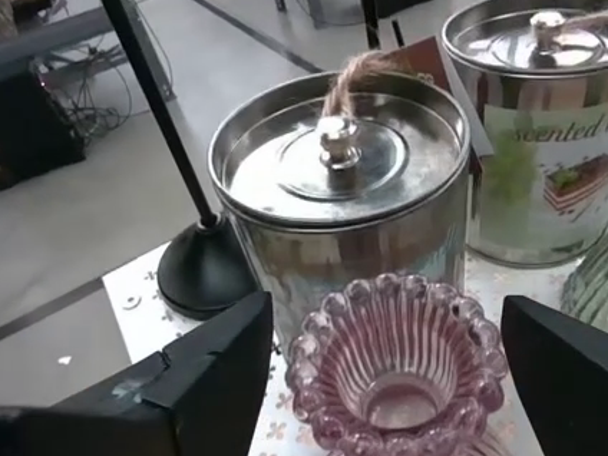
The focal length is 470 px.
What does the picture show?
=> A gripper is over a pink ribbed glass holder on a table, with two lidded metal tins and a black stand behind it.
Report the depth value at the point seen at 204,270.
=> 8.5 inches
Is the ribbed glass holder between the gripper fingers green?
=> No, it is pink.
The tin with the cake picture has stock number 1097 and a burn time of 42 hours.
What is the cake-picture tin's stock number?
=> Its stock number is 1097.
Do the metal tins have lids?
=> Yes, both metal tins have lids with knobs.
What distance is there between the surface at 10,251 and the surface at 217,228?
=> 83.8 inches
